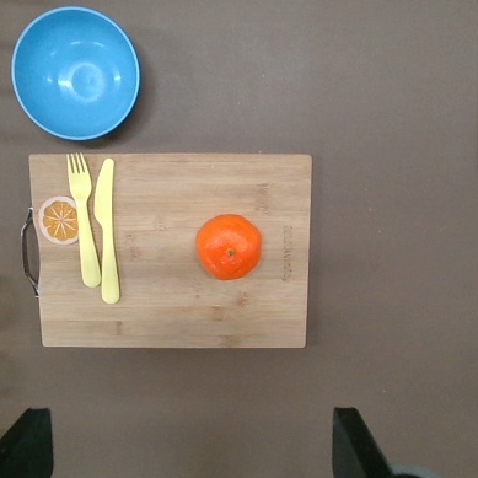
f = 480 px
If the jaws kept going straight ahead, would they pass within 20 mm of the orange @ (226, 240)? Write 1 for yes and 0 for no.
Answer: 0
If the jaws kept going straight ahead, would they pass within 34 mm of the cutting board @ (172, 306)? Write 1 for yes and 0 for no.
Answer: 0
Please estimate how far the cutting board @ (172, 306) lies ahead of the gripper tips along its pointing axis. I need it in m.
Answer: 0.416
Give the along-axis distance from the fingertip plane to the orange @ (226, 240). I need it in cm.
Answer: 35.2
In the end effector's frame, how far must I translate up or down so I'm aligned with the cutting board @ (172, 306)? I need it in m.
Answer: down 0.058
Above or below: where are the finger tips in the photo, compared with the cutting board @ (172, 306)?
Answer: below
